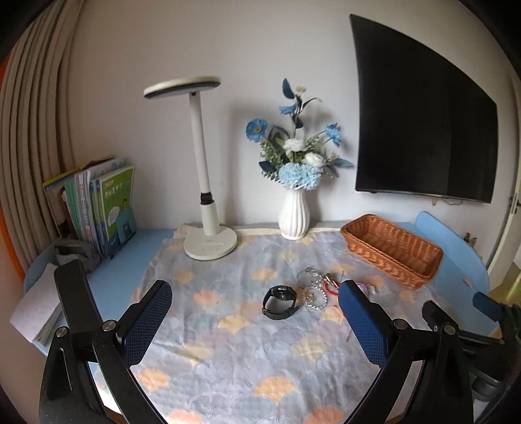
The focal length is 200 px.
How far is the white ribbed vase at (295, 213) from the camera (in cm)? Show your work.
True size ≈ 8.3 cm
Edge pixels: (280, 212), (309, 215)
Size in the image = sqrt((309 - 280)^2 + (215 - 212)^2) = 29 px
Depth = focal length * true size / size in the image = 200 * 8.3 / 29 = 57.2 cm
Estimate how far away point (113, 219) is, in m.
0.529
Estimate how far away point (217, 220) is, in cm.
59.5
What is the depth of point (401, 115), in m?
0.404
